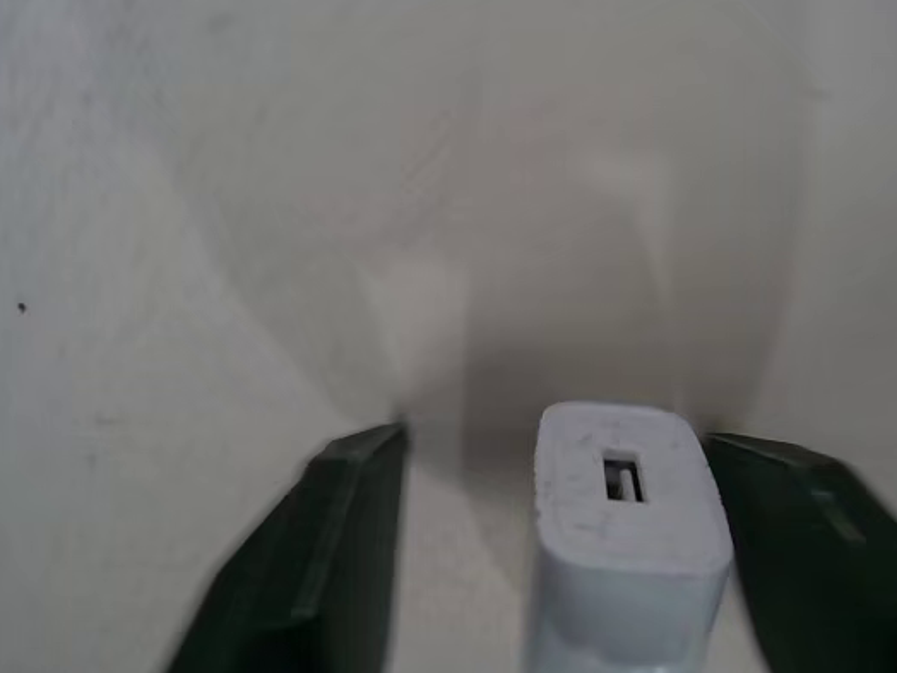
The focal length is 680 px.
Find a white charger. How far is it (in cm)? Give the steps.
Pixel: (634, 560)
Endpoints: (534, 587), (719, 598)
Apparent span = √((719 − 534)² + (598 − 587)²) = 185 px
Physical span ≈ 2.1 cm
Depth = focal length × physical span / apparent span = 680 × 2.1 / 185 = 7.7 cm
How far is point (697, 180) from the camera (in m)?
0.090
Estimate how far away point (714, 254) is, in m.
0.094
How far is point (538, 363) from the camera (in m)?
0.102
